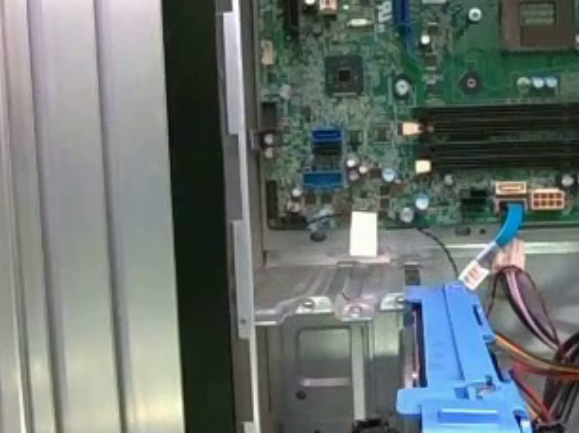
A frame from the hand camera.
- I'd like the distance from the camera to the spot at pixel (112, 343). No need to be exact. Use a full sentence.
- The distance from the camera to the spot at pixel (112, 343) is 47 cm.
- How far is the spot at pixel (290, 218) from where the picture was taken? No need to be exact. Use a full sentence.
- The spot at pixel (290, 218) appears at a camera distance of 43 cm.
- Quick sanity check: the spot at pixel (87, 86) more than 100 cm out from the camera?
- No.
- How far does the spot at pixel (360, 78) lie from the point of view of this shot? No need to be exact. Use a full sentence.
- From where the picture was taken, the spot at pixel (360, 78) is about 41 cm away.
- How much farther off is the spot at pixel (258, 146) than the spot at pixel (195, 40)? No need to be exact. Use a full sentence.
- Depth-wise, the spot at pixel (258, 146) exceeds the spot at pixel (195, 40) by 15 cm.
